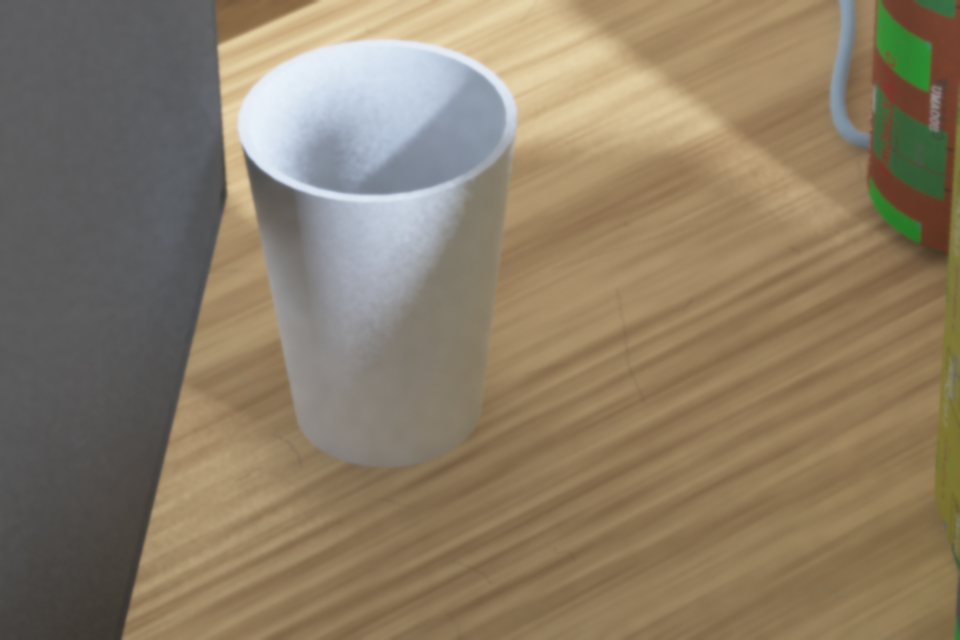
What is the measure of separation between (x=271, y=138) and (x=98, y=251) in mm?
233

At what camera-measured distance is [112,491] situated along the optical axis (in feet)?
3.678

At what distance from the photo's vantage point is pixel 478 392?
1.338 metres

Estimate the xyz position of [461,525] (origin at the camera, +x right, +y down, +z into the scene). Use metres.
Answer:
(-0.006, 0.062, 1.312)

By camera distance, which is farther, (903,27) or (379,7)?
(379,7)

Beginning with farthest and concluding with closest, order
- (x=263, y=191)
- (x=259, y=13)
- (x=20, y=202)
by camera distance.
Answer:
1. (x=259, y=13)
2. (x=263, y=191)
3. (x=20, y=202)

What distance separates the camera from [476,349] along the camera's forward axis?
4.331 ft

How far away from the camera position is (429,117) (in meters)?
1.328

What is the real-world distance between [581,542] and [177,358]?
15.4 centimetres

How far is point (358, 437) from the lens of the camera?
4.351 feet

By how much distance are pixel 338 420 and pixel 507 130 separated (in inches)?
4.27

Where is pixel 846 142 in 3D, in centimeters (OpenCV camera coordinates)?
(12.3, -5.9, 146.3)

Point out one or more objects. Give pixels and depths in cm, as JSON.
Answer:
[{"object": "cup", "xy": [382, 261], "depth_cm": 127.3}]

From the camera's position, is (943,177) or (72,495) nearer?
(72,495)

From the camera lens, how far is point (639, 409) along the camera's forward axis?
1354mm

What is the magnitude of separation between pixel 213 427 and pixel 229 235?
9.9cm

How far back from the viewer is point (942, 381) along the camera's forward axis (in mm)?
1289

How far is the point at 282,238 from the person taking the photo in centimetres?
128.3
